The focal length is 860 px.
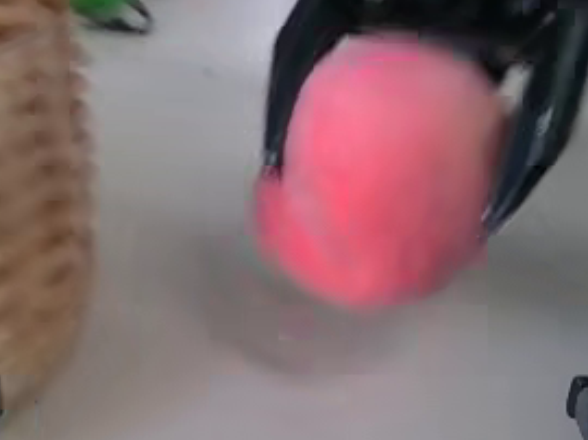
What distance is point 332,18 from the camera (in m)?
0.264

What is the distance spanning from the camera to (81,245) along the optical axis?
9.27 inches

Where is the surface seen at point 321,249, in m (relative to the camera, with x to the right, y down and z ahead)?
(0.007, 0.009, 0.243)

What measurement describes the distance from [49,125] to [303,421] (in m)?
0.107

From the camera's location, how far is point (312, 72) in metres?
0.245

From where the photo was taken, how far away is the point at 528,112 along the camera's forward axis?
0.228 metres

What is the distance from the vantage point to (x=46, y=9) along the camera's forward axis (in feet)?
0.694

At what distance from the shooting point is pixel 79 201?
234 millimetres

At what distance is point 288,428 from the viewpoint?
0.238 metres

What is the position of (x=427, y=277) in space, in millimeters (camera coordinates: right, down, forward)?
(37, 17, 242)

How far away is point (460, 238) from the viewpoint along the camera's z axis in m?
0.238

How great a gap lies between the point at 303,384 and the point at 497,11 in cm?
12.1

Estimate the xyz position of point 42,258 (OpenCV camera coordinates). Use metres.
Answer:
(-0.064, 0.010, 0.215)

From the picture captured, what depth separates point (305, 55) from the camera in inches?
9.99
